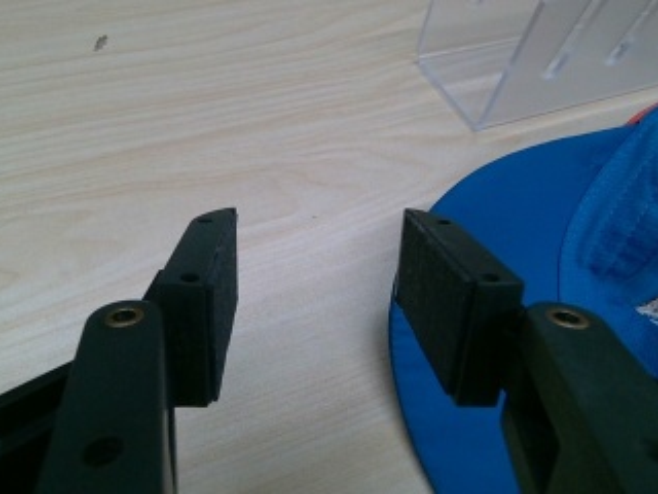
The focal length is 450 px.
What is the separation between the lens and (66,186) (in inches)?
7.40

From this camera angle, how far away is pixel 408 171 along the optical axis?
217 millimetres

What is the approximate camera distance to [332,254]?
7.31 inches

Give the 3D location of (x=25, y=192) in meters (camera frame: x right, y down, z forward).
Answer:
(-0.133, -0.024, 0.183)

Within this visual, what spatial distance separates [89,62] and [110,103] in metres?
0.038

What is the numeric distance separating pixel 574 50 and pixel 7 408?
0.250 metres

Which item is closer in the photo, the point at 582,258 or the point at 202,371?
the point at 202,371

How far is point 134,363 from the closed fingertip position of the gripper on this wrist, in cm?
5.6

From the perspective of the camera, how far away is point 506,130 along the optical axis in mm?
241

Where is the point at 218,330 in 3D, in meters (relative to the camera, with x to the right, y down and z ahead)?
(-0.022, 0.016, 0.086)

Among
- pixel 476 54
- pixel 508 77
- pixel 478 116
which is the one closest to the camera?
pixel 508 77

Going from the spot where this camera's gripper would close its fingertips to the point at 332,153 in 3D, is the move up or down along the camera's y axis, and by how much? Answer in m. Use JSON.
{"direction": "up", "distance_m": 0.041}

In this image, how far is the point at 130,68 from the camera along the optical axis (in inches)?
9.30

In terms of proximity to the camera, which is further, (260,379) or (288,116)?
(288,116)

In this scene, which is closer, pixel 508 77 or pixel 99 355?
pixel 99 355

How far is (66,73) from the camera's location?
0.229 m

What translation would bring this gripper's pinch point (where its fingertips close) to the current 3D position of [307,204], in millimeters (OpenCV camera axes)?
(-5, -14, 91)

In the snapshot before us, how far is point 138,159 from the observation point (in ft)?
0.661

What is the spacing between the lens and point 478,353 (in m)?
0.083

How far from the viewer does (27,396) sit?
6.4 cm

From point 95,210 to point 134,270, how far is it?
0.119 ft

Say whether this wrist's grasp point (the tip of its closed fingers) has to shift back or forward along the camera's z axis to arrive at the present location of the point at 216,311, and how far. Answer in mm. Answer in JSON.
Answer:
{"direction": "back", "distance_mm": 23}

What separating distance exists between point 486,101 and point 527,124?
0.024m

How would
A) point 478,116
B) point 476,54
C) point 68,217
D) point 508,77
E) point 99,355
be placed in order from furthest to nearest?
1. point 476,54
2. point 478,116
3. point 508,77
4. point 68,217
5. point 99,355

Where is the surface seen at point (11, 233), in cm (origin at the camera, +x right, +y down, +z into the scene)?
(-13.0, -0.6, 17.1)

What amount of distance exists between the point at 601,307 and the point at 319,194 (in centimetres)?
12.1

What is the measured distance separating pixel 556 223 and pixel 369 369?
101 mm
